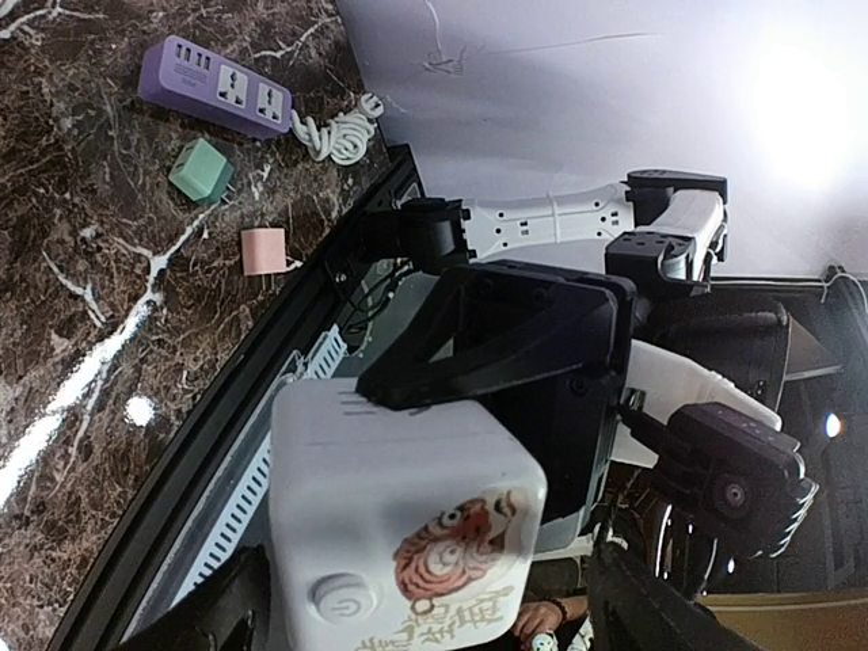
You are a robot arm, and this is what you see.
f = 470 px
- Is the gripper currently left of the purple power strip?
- no
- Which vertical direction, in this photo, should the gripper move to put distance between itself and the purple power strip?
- down
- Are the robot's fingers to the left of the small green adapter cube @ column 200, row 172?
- no
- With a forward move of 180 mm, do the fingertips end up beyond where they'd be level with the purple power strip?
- no
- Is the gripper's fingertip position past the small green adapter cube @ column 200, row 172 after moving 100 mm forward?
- no
